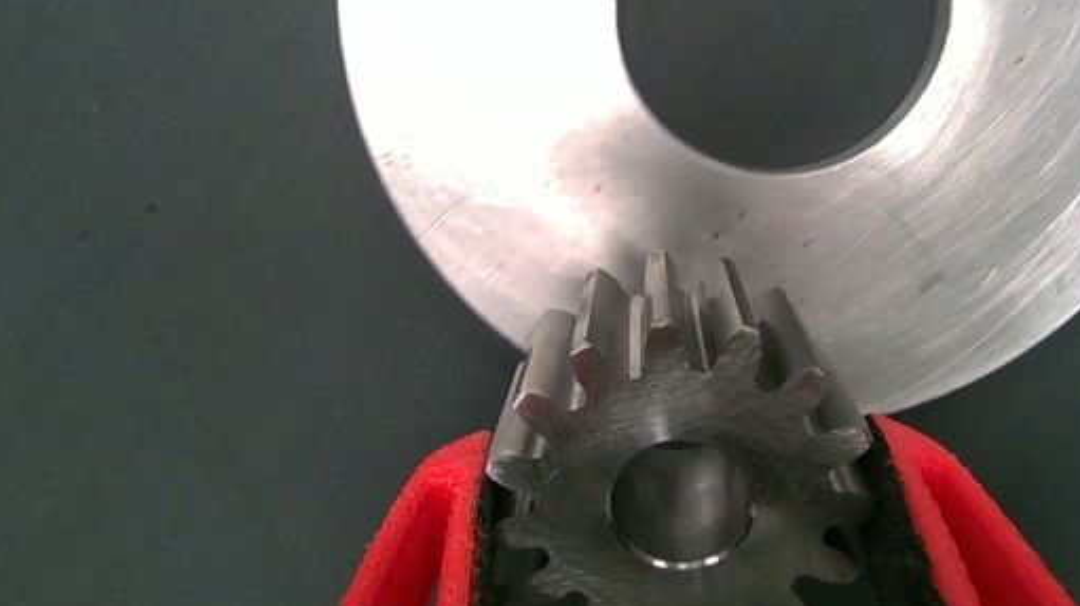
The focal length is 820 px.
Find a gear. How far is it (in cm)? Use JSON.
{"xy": [677, 442], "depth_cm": 9.1}
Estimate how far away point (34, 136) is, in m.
0.14
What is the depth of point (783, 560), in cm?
8.9
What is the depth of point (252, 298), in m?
0.15
